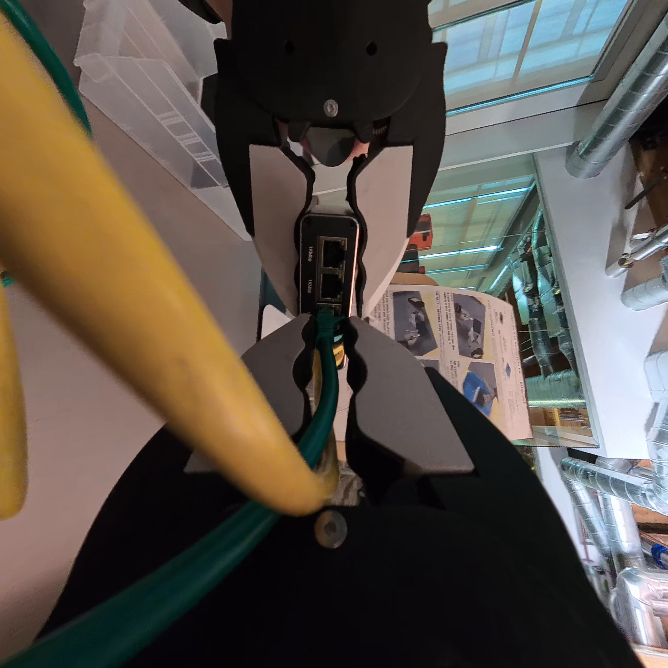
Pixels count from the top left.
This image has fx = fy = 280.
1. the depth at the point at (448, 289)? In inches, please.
21.4 in
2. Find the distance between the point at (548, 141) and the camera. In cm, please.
274.4 cm
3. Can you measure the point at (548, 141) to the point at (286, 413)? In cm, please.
390.2 cm
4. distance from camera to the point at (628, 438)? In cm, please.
215.1 cm
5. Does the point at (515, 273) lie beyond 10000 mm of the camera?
no
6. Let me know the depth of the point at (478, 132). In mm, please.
2955 mm
